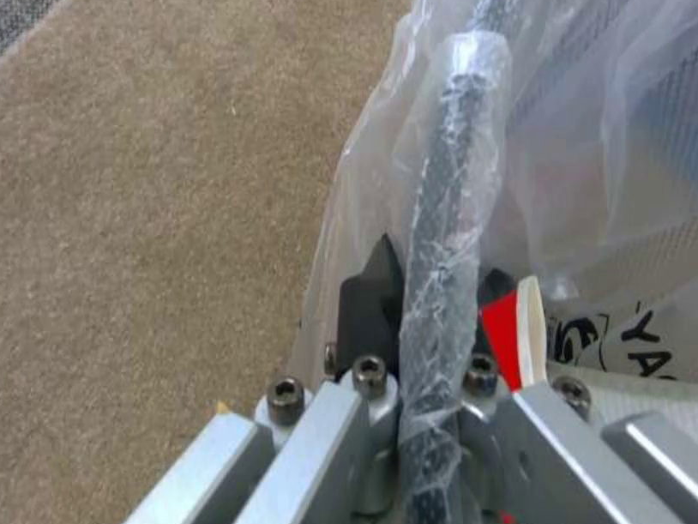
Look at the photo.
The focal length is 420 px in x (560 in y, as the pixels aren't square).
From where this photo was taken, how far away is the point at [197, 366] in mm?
Its depth is about 301mm.
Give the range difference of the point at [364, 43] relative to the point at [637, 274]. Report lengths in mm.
It's 179mm farther away.
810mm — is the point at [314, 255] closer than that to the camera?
yes
